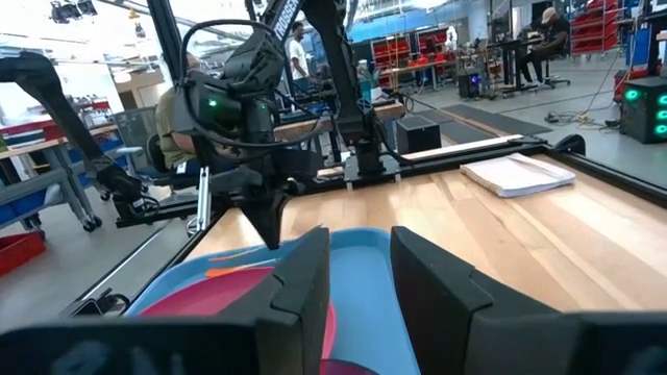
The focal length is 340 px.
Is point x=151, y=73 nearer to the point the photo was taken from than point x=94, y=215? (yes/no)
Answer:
No
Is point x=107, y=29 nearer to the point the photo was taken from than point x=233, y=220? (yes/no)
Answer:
No
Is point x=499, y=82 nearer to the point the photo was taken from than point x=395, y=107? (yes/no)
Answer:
No
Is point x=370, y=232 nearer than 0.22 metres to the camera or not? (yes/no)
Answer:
No
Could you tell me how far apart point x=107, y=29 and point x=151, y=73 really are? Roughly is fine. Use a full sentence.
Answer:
The distance of point x=107, y=29 from point x=151, y=73 is about 0.7 metres.
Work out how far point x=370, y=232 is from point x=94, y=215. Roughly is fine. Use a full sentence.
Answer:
The 3D distance between point x=370, y=232 and point x=94, y=215 comes to 3.7 metres.
